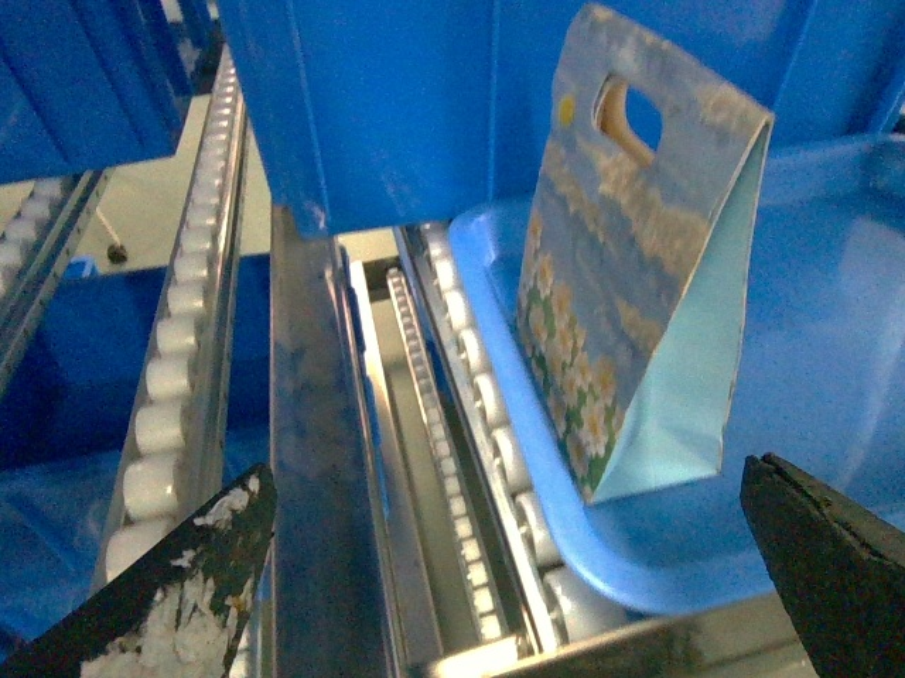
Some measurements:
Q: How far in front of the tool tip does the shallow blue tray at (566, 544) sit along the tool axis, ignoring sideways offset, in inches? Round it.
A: 2 in.
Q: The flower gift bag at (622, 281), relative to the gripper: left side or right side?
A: Right.
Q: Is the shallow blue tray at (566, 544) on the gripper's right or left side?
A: Right.
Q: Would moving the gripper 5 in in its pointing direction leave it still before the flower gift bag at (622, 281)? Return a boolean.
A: False
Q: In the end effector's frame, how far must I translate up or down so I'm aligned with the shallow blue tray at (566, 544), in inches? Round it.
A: Down 3 in.
